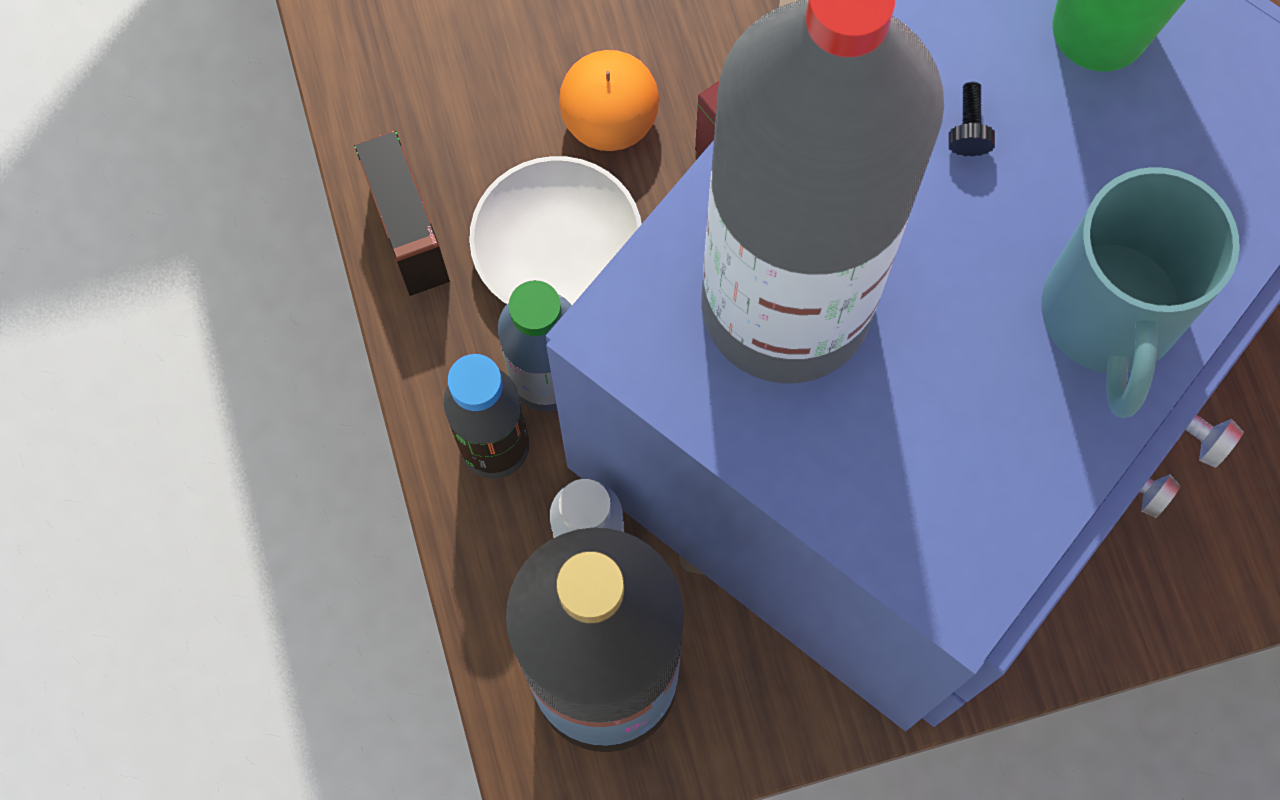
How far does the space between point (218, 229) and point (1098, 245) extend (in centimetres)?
131.4

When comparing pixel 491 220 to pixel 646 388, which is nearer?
pixel 646 388

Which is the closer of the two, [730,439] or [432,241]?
[730,439]

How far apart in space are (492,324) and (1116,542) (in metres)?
0.423

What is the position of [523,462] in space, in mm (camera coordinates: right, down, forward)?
(-74, 40, 1154)

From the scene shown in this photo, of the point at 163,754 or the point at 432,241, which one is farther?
the point at 163,754

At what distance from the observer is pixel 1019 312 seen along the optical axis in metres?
0.922

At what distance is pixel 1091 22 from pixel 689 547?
38.9 centimetres

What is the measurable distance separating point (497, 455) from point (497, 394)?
0.276 ft

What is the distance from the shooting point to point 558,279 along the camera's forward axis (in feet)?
3.895

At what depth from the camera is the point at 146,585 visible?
6.274ft

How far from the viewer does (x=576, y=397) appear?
3.181 feet

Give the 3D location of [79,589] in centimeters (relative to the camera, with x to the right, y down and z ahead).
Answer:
(-59.3, 20.1, 191.2)

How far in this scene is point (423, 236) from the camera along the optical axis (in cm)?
112.6

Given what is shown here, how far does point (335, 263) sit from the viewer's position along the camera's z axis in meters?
2.016

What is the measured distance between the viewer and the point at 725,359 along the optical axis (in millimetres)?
916

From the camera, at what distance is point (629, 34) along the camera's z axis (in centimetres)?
124.3
